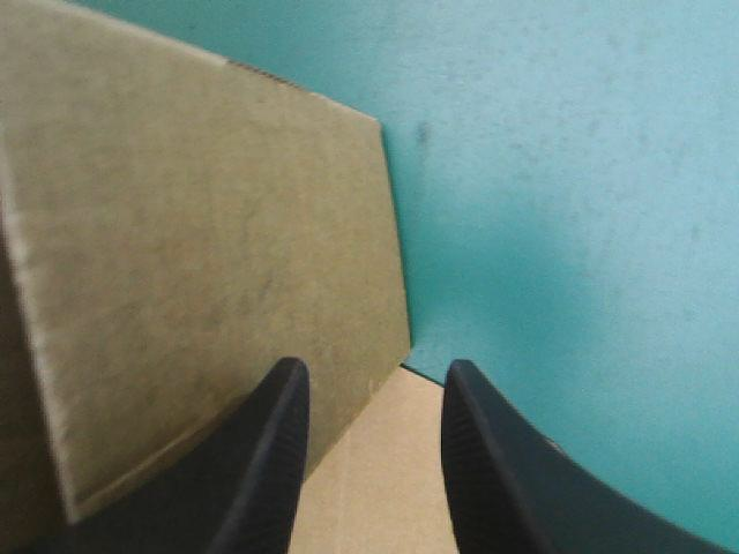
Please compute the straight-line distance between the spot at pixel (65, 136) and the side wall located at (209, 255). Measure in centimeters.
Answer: 3.5 cm
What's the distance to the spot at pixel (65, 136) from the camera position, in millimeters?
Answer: 90 mm
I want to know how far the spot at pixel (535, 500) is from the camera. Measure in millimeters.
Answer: 71 mm
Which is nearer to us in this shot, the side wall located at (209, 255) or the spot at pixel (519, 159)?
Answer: the side wall located at (209, 255)
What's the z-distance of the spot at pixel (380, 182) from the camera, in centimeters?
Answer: 23.2 cm
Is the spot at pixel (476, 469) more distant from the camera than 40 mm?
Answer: yes
